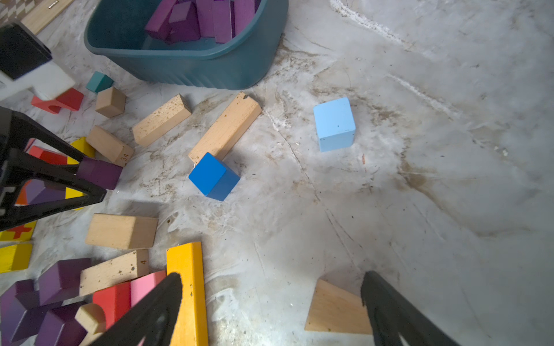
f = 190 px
approach-axis distance from the gripper tips to the dark blue cube at (214,177) - 9.1 centimetres.
forward reach from the fingertips to the wooden wedge at (335,308) - 1.3 centimetres.
planar gripper move to the wooden wedge at (335,308) - Right: 3.9 centimetres / down: 4.1 centimetres.
the dark blue cube at (214,177) vert. offset from the gripper's centerline, wrist cam - Up: 0.6 centimetres.
the dark blue cube at (214,177) lateral offset from the jaws - Left: 5.4 centimetres.
